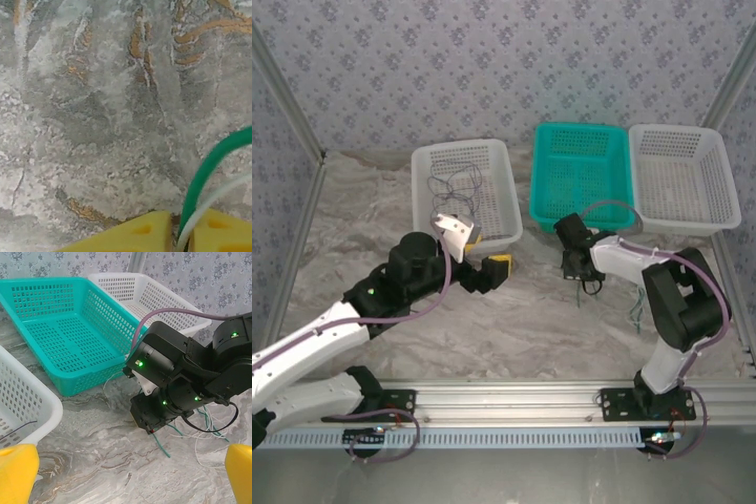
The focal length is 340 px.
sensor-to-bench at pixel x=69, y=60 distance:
4 inches
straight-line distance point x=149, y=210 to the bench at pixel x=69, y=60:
2 inches
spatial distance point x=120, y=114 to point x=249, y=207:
2 inches
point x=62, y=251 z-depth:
3 inches
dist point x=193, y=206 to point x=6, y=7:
3 inches
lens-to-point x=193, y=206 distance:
4 inches
